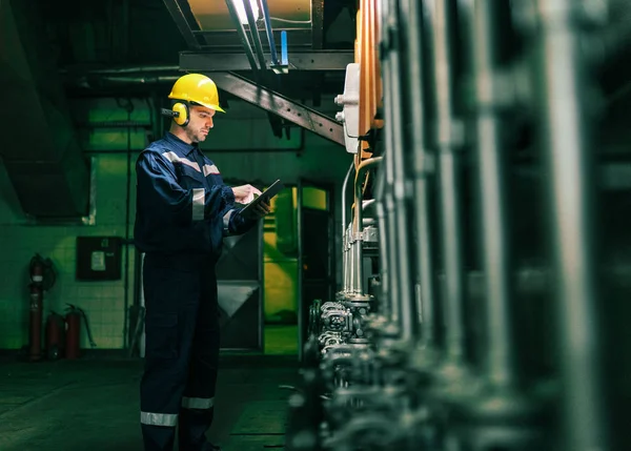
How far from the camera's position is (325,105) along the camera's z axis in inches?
268

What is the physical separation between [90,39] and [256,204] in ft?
17.7

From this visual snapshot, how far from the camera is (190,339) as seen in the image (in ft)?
7.84

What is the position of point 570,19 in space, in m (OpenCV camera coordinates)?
(0.21, -0.17, 0.44)

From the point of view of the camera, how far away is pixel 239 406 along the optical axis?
12.5 feet

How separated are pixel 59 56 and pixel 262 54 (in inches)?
149

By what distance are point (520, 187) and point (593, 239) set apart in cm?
53

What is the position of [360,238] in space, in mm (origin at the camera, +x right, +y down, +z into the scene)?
(190, 54, 2332)

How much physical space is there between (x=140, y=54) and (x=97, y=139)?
1170 mm

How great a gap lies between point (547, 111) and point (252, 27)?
3354mm

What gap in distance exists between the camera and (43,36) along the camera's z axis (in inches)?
230

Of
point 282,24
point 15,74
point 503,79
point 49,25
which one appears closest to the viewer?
point 503,79

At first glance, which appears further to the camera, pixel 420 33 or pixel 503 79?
pixel 420 33

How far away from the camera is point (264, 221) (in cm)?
668

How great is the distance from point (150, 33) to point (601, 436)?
23.3 feet

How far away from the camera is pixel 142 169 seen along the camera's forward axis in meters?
2.45

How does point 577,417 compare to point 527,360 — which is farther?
point 527,360

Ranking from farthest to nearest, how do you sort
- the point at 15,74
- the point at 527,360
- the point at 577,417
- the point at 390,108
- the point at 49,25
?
the point at 49,25 > the point at 15,74 > the point at 390,108 > the point at 527,360 > the point at 577,417

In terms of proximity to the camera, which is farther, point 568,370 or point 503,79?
point 503,79

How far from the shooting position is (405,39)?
1.13 meters

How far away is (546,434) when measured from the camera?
1.82 feet

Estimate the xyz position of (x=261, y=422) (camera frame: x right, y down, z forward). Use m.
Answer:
(-0.33, 1.21, 3.37)

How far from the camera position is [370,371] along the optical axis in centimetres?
120
